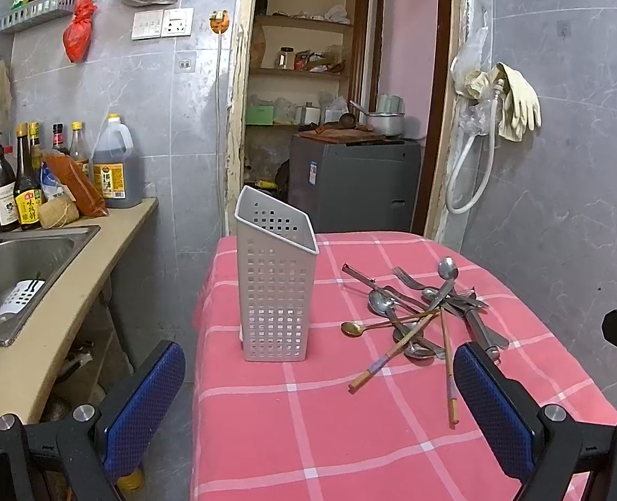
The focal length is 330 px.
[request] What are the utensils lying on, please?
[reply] They are on a table covered with a pink cloth with white lines.
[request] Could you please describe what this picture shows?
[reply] A robot gripper faces a table holding a pale perforated holder and a pile of metal cutlery and chopsticks, with bottles on a counter to the left and a doorway behind.
[request] how far is it the white perforated utensil holder at (276, 292) to the pink checked tablecloth at (325, 452)
[reply] 15 cm
